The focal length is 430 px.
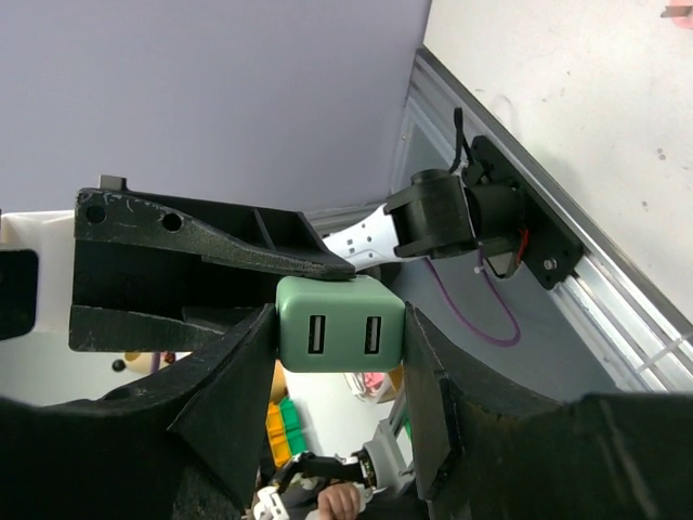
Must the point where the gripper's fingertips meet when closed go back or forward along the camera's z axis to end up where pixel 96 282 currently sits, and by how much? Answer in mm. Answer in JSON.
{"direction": "forward", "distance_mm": 33}

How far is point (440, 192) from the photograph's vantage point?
41.3 centimetres

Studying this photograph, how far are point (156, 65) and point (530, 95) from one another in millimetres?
446

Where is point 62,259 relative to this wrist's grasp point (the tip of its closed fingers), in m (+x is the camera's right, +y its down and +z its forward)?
(-0.129, -0.018, 0.043)

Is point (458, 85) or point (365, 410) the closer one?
point (458, 85)

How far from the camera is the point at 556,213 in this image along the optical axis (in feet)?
1.403

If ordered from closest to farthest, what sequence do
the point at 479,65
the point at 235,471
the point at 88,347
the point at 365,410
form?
the point at 235,471 < the point at 88,347 < the point at 479,65 < the point at 365,410

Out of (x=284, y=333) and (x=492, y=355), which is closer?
(x=284, y=333)

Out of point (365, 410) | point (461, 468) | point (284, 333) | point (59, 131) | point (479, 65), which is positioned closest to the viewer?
point (461, 468)

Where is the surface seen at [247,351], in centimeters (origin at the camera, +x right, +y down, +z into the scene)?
(-2.6, 2.2, 10.2)

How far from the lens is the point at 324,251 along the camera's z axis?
0.595 ft

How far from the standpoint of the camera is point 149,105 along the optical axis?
56.2 centimetres

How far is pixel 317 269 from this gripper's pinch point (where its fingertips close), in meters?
0.017

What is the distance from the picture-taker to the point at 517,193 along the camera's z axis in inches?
17.96

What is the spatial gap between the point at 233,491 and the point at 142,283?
0.121 meters

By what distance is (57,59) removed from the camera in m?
0.489

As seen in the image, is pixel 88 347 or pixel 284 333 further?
pixel 88 347

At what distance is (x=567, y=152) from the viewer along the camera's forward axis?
0.407 meters

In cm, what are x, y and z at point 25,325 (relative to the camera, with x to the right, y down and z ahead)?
(-15.0, 3.1, 19.1)

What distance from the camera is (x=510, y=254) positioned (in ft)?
1.634

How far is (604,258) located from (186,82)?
1.748ft

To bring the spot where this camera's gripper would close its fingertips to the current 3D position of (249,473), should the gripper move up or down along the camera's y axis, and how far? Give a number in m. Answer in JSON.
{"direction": "down", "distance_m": 0.036}

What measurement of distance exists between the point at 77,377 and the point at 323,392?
4.837ft

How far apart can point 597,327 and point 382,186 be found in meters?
0.491

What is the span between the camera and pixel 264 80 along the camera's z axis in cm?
58.9

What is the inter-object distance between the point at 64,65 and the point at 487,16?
49.6 cm

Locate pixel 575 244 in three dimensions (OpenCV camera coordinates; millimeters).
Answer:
(212, -13, 406)
